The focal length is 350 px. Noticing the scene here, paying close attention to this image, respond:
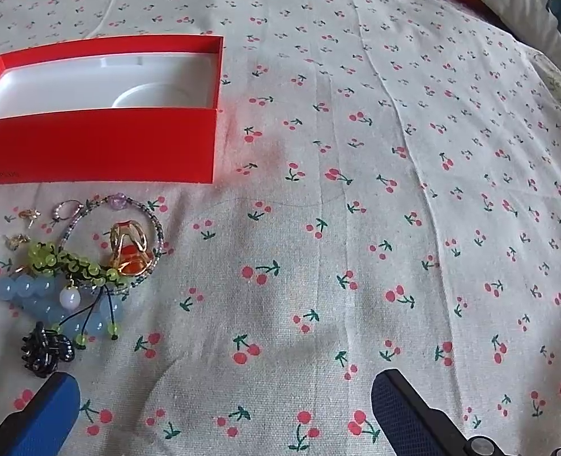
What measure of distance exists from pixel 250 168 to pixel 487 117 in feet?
0.931

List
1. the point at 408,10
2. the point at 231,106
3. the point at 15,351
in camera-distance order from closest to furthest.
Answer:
the point at 15,351 → the point at 231,106 → the point at 408,10

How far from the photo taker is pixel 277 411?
13.2cm

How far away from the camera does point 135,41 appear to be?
0.680 feet

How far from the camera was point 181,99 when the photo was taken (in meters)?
0.202

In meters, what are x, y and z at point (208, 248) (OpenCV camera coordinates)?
(-0.038, 0.011, 0.182)

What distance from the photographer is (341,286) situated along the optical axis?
181 mm

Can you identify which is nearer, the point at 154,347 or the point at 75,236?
the point at 154,347

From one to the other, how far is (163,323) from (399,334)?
0.395 feet

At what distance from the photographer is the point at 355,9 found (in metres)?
0.379

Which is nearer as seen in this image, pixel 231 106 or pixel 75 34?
pixel 231 106

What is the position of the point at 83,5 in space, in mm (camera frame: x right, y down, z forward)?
(-226, -290, 319)

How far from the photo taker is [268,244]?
18.6cm

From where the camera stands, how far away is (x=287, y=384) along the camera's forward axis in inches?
5.56

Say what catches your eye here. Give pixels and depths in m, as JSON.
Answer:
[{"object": "open red box", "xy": [94, 147], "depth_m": 0.174}]

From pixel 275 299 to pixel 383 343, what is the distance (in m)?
0.060

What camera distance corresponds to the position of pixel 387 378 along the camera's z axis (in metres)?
0.094

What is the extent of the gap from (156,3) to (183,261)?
336mm
